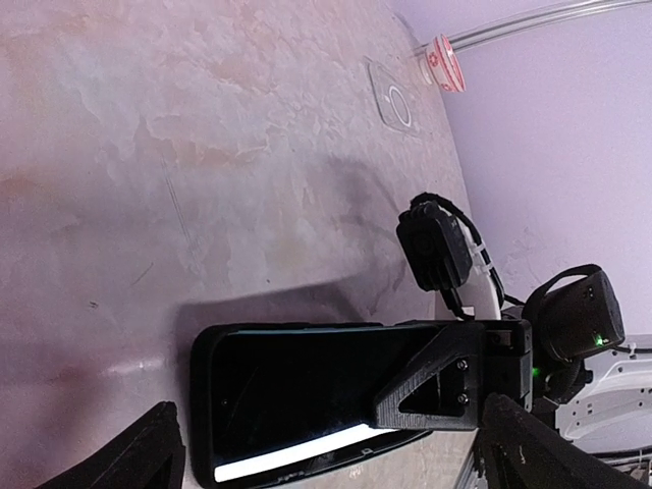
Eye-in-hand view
How far into the scene is the spot at (272, 224), counting from the camera?
1) 29.4 cm
2) 12.2 cm
3) 18.9 cm
4) 7.9 cm
=> 3
How far do you reckon the spot at (585, 112) is from the spot at (78, 33)?
1) 44.7 cm
2) 81.2 cm
=> 2
Check: the spot at (517, 156) nearer than 42 cm to camera?
1) No
2) Yes
=> 1
Report the depth value at the spot at (78, 33).
1) 6.1 cm
2) 10.5 cm
=> 2
How do the spot at (386, 406) and the spot at (585, 112) compare, which is closer to the camera?
1) the spot at (386, 406)
2) the spot at (585, 112)
=> 1
If I'm looking through this camera, how far away is the spot at (196, 128)?
1) 7.8 cm
2) 15.5 cm
=> 2
